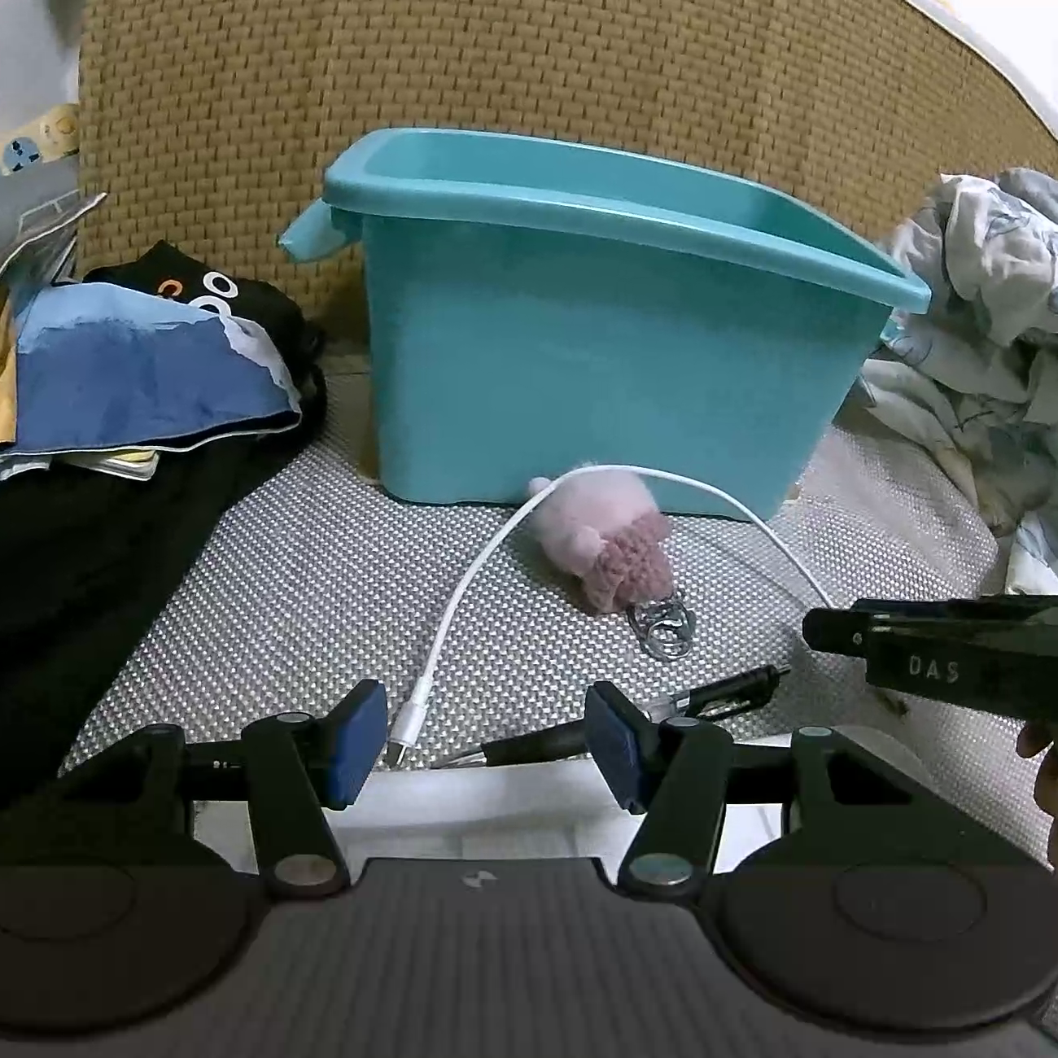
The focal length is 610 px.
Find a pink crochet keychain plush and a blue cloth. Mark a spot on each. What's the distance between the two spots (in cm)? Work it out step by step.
Pink crochet keychain plush: pixel (603, 526), depth ≈ 22.6 cm
Blue cloth: pixel (115, 365), depth ≈ 24.8 cm
Gap in the image plane ≈ 23.9 cm
Depth gap = 24.8 − 22.6 = 2.2 cm
Distance = √(gap in the image plane² + depth gap²) = √(23.9² + 2.2²) = 24.0 cm
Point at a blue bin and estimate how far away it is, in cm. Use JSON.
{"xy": [571, 303], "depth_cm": 21.0}
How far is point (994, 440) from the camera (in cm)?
30.6
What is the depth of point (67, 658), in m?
0.174
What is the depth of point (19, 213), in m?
0.258
